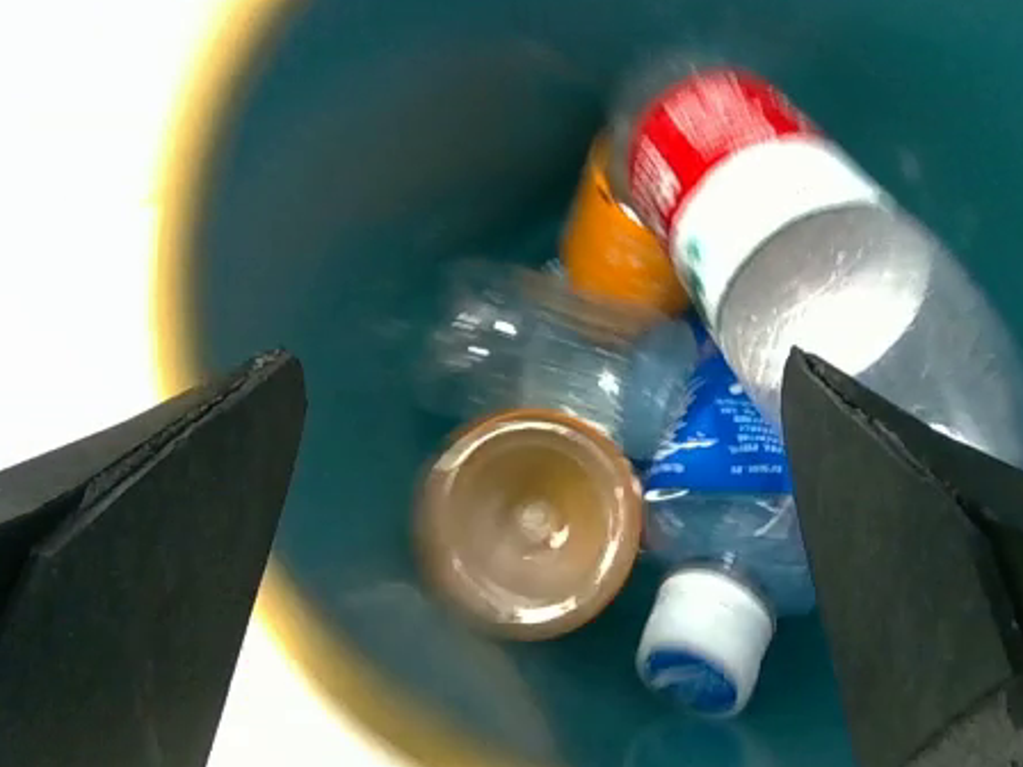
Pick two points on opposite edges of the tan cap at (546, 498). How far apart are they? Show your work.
Actual span ≈ 6.2 cm
Edges: (464, 612), (597, 429)
Span in the image = √((597 − 464)² + (612 − 429)²) = 226 px
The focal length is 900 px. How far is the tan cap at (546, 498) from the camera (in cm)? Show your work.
Depth = focal length × actual span ÷ span in the image = 900 × 6.2 ÷ 226 = 24.7 cm
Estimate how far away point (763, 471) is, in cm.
25.3
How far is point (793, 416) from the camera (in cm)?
14.2
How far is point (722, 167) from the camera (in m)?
0.26
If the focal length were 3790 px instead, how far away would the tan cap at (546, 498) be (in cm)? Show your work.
Depth = focal length × actual span ÷ span in the image = 3790 × 6.2 ÷ 226 = 104.0 cm
